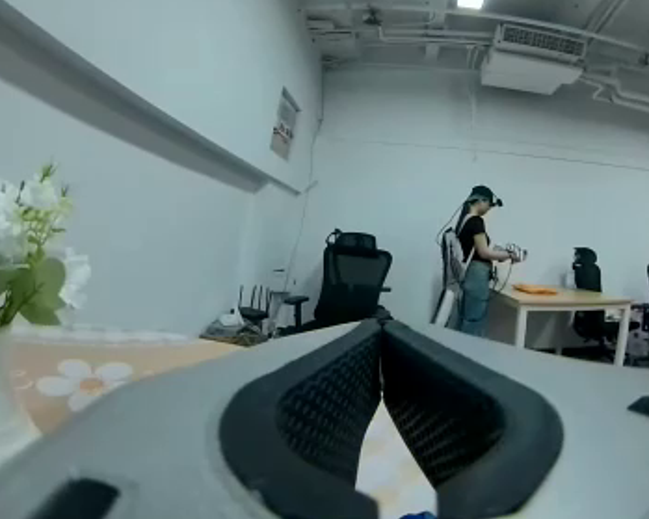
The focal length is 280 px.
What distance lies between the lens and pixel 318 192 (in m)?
2.630

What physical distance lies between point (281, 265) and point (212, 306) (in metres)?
0.802

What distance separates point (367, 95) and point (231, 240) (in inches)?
74.02

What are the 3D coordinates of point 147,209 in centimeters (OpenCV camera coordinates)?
(-84.7, -19.7, 125.8)

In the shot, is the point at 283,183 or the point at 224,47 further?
the point at 283,183

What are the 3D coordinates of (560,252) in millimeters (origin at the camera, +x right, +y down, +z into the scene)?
(2189, 57, 2101)

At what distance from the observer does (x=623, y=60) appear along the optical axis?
1.291 meters

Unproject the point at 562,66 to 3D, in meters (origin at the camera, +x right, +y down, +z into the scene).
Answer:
(1.934, -1.490, 1.386)

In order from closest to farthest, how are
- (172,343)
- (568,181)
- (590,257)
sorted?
(172,343) < (590,257) < (568,181)

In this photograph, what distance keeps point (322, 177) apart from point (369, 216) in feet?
1.937

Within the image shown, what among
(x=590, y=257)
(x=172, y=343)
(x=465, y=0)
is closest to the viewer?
(x=172, y=343)

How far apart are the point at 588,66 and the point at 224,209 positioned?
3362mm

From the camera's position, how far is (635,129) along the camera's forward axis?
5.453 feet

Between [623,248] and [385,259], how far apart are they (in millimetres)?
2549

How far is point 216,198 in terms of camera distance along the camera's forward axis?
1711 millimetres

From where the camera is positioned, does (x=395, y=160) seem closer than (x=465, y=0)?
No

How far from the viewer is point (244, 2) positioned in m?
1.161

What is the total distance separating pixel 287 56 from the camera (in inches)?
69.29

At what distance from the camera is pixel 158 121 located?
3.788 feet

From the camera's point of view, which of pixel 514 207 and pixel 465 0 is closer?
pixel 465 0

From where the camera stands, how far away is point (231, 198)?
1840 mm

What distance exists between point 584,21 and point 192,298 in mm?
3798

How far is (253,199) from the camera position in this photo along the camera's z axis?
2089mm
